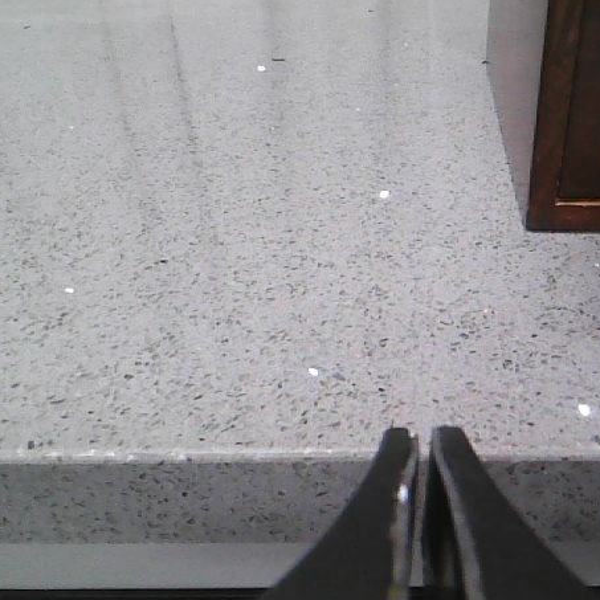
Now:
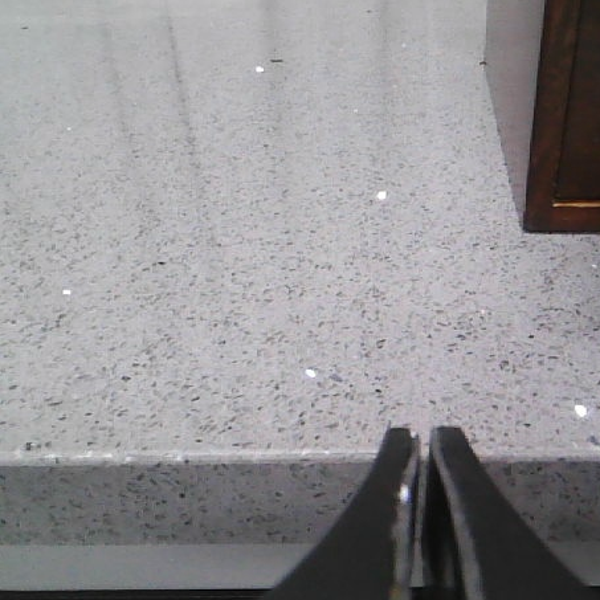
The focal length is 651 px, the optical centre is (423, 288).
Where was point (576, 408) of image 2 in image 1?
[580, 407]
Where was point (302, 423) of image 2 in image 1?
[305, 421]
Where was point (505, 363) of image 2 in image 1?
[508, 362]
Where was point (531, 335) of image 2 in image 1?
[534, 334]
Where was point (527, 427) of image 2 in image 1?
[531, 426]
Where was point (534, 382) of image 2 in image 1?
[537, 381]
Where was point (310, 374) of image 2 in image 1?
[313, 372]
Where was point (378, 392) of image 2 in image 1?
[381, 391]
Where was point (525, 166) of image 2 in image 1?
[528, 165]
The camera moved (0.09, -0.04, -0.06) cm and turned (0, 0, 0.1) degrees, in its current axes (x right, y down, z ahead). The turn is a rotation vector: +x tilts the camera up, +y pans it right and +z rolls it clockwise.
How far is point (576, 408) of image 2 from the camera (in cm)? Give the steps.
In image 1: (580, 407)
Lens distortion: small
Without the rotation = (580, 407) rotated by (0, 0, -0.1) degrees = (580, 407)
Disparity in x = 580 - 576 = 4 px, too small to triangulate
Estimated depth ~ 19.7 cm
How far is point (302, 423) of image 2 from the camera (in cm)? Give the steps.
In image 1: (305, 421)
Lens distortion: small
Without the rotation = (305, 421) rotated by (0, 0, -0.1) degrees = (305, 421)
Disparity in x = 305 - 302 = 3 px, too small to triangulate
Estimated depth ~ 19.4 cm
